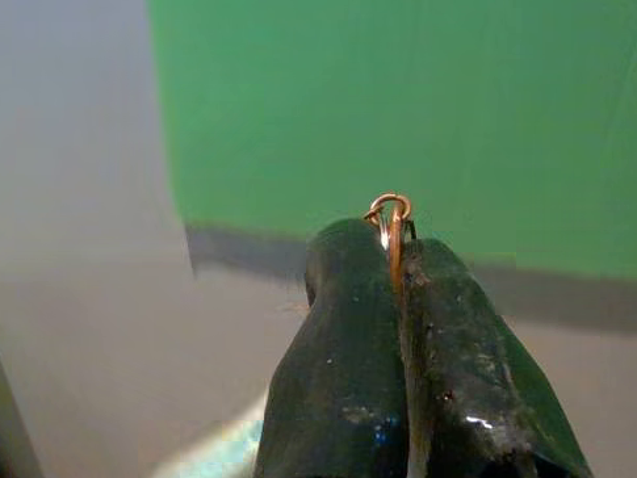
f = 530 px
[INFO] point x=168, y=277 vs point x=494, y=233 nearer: point x=494, y=233
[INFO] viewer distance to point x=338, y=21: 30.8 cm
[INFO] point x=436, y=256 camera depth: 8.0 cm
